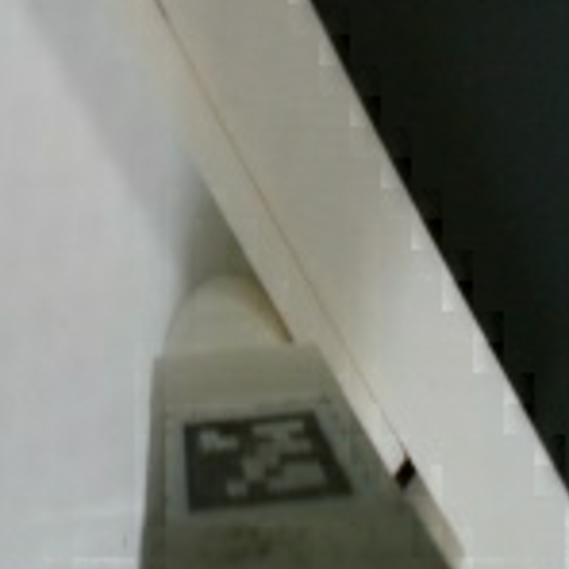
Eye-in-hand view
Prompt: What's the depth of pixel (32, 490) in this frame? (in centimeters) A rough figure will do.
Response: 14 centimeters

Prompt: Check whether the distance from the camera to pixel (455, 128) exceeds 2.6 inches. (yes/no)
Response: yes

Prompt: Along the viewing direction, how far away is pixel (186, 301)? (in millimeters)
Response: 142 millimeters

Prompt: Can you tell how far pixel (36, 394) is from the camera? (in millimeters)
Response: 141 millimeters

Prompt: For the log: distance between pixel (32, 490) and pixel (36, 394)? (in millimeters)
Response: 14 millimeters

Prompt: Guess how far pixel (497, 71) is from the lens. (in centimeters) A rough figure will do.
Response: 15 centimeters

